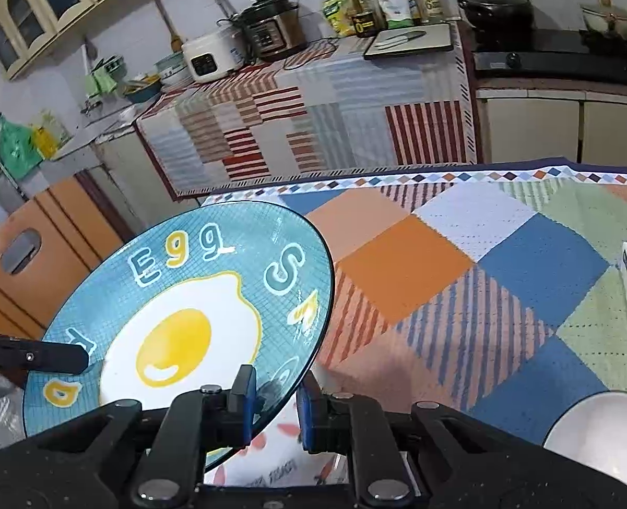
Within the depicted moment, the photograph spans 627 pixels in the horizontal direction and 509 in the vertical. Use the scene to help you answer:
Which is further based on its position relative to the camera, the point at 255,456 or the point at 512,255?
the point at 512,255

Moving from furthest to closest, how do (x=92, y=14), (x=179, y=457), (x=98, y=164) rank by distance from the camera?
(x=98, y=164) → (x=92, y=14) → (x=179, y=457)

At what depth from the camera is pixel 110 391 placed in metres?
0.18

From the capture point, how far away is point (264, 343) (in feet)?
0.56

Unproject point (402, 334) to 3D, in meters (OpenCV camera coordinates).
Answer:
(0.087, 0.075, 0.364)

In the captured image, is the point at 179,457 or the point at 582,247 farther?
the point at 582,247

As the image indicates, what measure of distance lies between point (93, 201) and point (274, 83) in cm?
80.7

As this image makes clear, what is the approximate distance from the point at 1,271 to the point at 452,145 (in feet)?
4.16

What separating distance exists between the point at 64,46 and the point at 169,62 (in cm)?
88.2

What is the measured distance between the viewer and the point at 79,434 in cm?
6.9

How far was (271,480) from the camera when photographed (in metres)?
0.27

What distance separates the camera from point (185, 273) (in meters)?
0.23

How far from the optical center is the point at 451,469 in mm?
61

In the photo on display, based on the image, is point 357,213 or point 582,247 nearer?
point 582,247

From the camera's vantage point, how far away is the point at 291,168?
1477 mm

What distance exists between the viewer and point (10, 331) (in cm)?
51.4

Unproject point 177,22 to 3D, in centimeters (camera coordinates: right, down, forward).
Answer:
(-60.6, -113.2, 154.7)

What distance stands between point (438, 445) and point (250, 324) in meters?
0.13

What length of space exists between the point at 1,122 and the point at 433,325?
250.9 centimetres

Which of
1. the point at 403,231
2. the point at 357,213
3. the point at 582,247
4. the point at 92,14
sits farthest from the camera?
the point at 92,14

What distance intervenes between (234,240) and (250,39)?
1450mm

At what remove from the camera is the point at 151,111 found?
1.51 m

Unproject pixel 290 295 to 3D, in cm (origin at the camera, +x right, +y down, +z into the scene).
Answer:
(-1.0, 1.9, 17.7)
